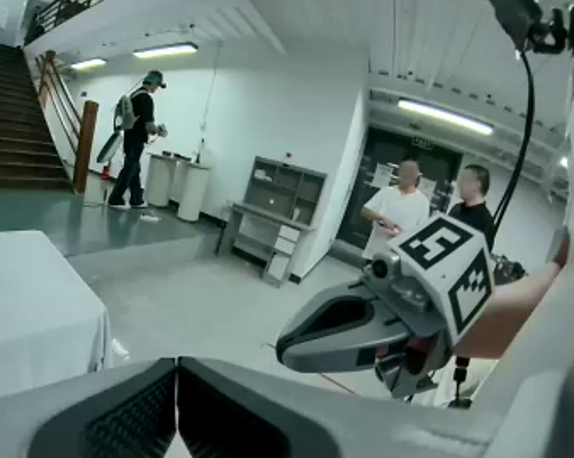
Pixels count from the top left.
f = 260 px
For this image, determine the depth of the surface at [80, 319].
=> Approximately 0.48 m.
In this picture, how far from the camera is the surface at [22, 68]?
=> Approximately 2.86 m.
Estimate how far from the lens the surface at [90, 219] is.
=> Approximately 2.02 m.
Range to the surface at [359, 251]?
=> Approximately 5.49 m.
